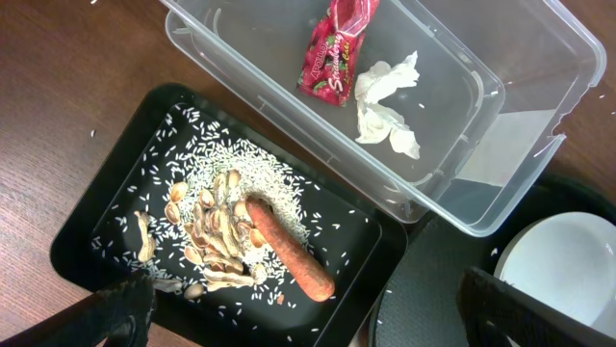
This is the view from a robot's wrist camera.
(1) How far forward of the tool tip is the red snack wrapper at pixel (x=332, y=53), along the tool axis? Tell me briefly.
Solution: 24.6 cm from the fingertips.
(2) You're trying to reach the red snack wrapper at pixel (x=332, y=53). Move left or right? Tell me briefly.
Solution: Right, as far as I can tell.
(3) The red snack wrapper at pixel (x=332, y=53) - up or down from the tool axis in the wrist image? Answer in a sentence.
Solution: Go up to aim at the red snack wrapper at pixel (x=332, y=53).
